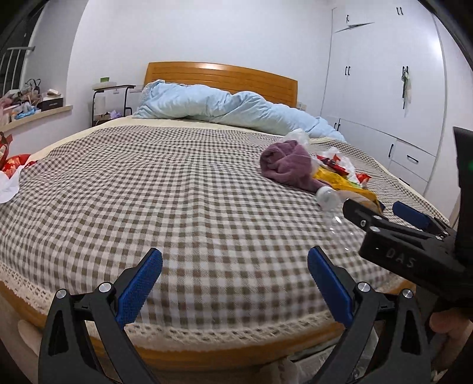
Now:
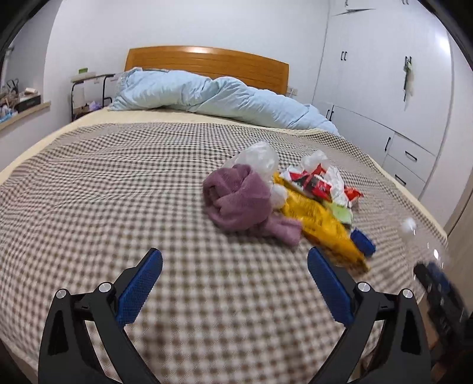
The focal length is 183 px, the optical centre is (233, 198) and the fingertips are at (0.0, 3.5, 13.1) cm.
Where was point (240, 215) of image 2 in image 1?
[294, 168]
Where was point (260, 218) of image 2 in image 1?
[307, 171]
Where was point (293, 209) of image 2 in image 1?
[322, 178]
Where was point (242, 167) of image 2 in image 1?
[291, 141]
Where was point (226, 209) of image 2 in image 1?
[284, 164]
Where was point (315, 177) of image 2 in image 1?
[333, 160]
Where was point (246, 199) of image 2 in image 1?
[298, 158]
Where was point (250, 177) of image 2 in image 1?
[298, 146]
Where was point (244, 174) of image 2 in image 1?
[294, 145]
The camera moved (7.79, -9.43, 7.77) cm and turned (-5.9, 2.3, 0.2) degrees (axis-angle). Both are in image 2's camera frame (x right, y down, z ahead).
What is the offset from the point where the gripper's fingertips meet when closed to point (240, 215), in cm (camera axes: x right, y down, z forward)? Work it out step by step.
Match in image 1: (294, 168)
Lens distortion: small
With the camera's turn undone = (294, 168) rotated by (5.9, -2.3, -0.2) degrees = (287, 149)
Parallax in y = 149 - 215 = -66 px
Pixels from centre = 149 - 198 = -49 px
Depth = (focal length * move down - pixels from centre * move ahead) / parallax = (183 * (-9.43) - (-49) * 7.77) / (-66) = (-1725.69 - (-380.73)) / (-66) = -1344.96 / (-66) = 20.4 cm
Right of the camera = (x - centre x) * depth / focal length = (240 - 233) * 20.4 / 183 = 0.8 cm
Down from the camera = (y - centre y) * depth / focal length = (215 - 198) * 20.4 / 183 = 1.9 cm
Offset = (right, down, depth) - fingertips = (0.8, 1.9, 20.4) - (0.0, 3.5, 13.1) = (0.8, -1.6, 7.3) cm
Between the fingers? no
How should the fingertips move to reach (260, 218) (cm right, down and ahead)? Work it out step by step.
Match in image 1: (307, 171)
Lens distortion: small
With the camera's turn undone = (307, 171) rotated by (5.9, -2.3, -0.2) degrees = (300, 152)
Parallax in y = 152 - 218 = -66 px
Pixels from centre = 152 - 198 = -46 px
Depth = (focal length * move down - pixels from centre * move ahead) / parallax = (183 * (-9.43) - (-46) * 7.77) / (-66) = (-1725.69 - (-357.42)) / (-66) = -1368.27 / (-66) = 20.7 cm
Right of the camera = (x - centre x) * depth / focal length = (260 - 233) * 20.7 / 183 = 3.1 cm
Down from the camera = (y - centre y) * depth / focal length = (218 - 198) * 20.7 / 183 = 2.3 cm
Offset = (right, down, depth) - fingertips = (3.1, 2.3, 20.7) - (0.0, 3.5, 13.1) = (3.1, -1.2, 7.6) cm
Between the fingers? no
